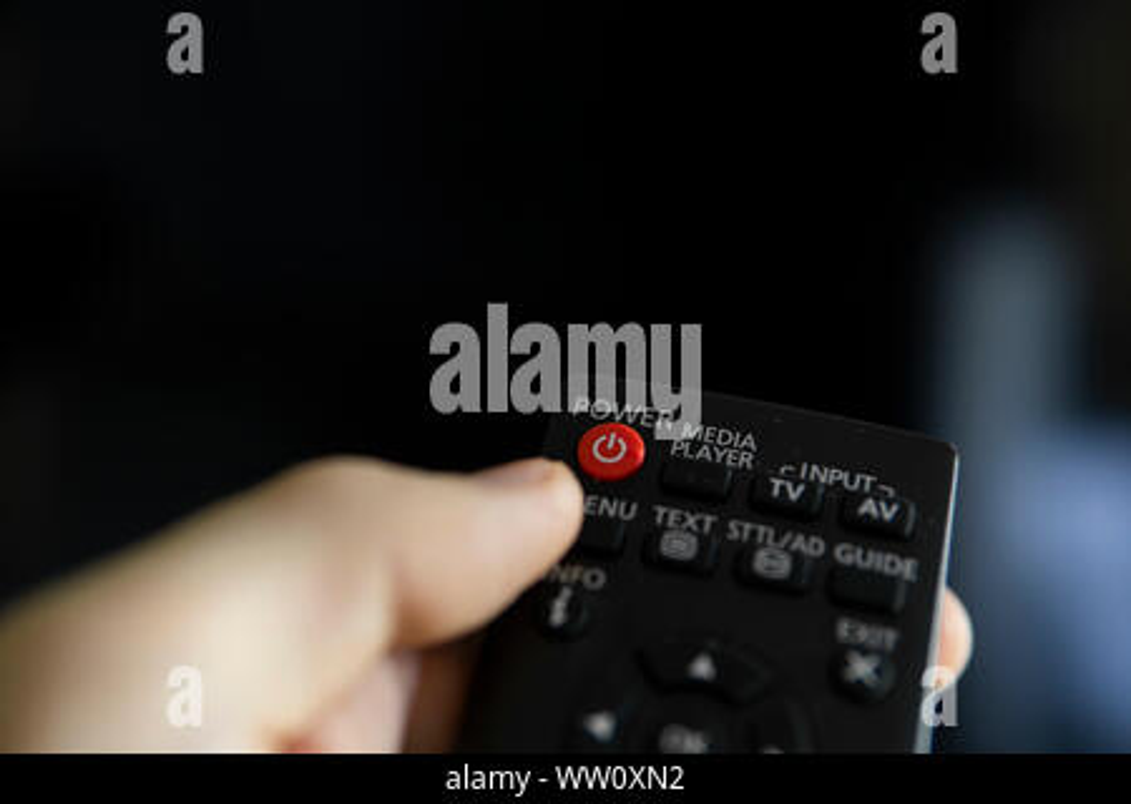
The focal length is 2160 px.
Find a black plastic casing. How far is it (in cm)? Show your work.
Pixel: (725, 606)
Endpoints: (468, 702), (951, 506)
Span in the image = √((951 - 468)² + (702 - 506)²) = 521 px
Physical span ≈ 5.6 cm
Distance from the camera = focal length × physical span / span in the image = 2160 × 5.6 / 521 = 23.2 cm
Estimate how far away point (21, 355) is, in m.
0.365
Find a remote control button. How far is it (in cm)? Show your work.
Pixel: (704, 669)
Endpoints: (642, 657), (767, 684)
Span in the image = √((767 - 642)² + (684 - 657)²) = 128 px
Physical span ≈ 1.4 cm
Distance from the camera = focal length × physical span / span in the image = 2160 × 1.4 / 128 = 23.6 cm
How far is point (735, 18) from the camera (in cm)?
35.7
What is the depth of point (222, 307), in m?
0.366
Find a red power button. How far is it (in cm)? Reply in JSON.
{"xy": [611, 453], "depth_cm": 24.5}
